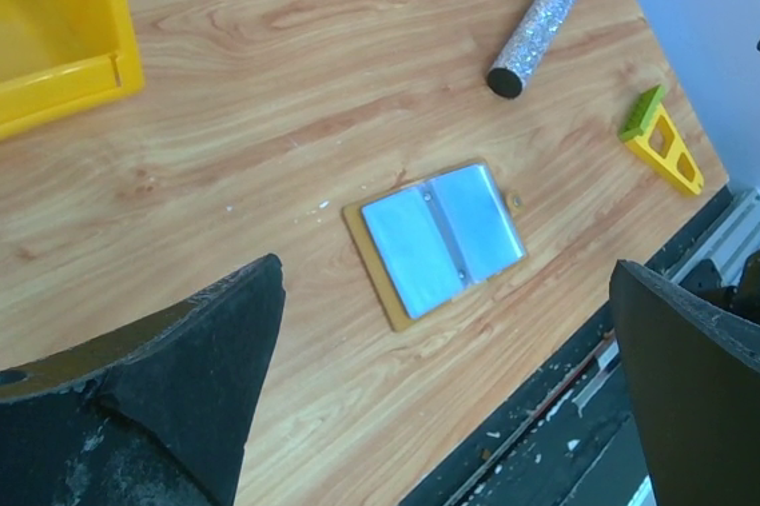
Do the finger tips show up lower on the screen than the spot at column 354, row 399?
No.
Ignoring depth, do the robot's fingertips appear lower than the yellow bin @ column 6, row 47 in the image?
Yes.
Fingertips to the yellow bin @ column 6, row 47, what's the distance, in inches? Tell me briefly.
From the end effector fingertips to the yellow bin @ column 6, row 47 it is 13.5 in.
